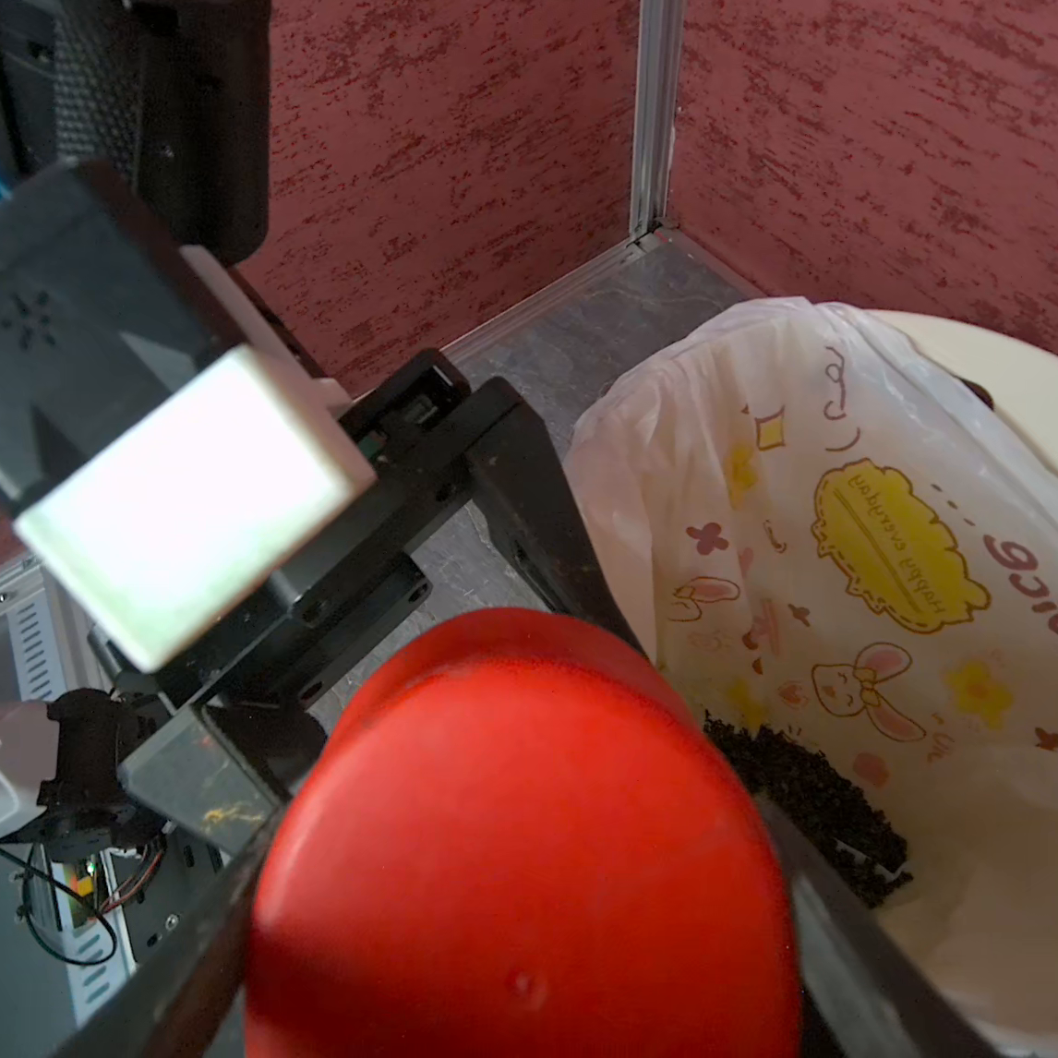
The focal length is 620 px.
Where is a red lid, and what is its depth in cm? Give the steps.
Position in the image: (520, 886)
Opposite edges: (279, 832), (765, 832)
Size in pixels = 765 - 279 = 486 px
Real size ≈ 5.5 cm
Distance from the camera = focal length * real size / size in pixels = 620 * 5.5 / 486 = 7.0 cm
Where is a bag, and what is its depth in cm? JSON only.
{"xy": [877, 594], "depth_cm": 35.7}
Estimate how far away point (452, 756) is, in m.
0.069
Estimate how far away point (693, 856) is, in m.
0.070
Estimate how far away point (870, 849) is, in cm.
39.7
